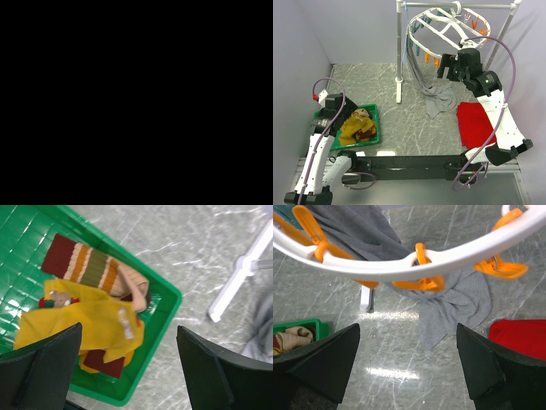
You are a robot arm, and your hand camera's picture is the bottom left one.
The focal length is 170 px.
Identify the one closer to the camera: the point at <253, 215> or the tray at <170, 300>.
tray at <170, 300>
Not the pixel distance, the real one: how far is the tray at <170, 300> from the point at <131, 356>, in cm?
13.9
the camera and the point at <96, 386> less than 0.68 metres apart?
yes
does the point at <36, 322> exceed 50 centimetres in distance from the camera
no
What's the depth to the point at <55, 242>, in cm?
28.4
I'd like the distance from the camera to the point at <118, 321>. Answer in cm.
25.2
